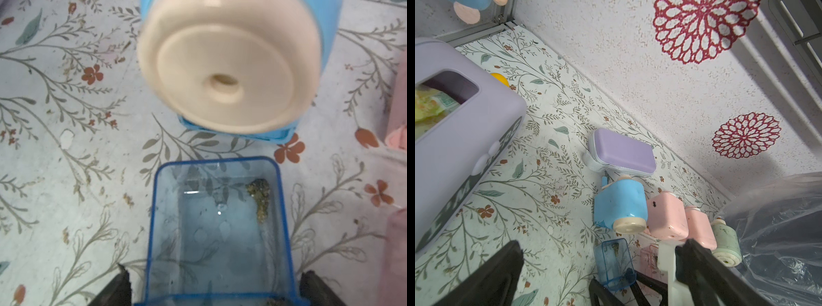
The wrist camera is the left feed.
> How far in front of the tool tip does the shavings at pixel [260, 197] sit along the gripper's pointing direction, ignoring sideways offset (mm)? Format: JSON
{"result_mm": 31}
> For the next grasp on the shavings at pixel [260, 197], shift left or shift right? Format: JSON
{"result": "right"}
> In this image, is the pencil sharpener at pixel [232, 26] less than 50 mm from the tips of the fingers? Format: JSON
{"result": false}
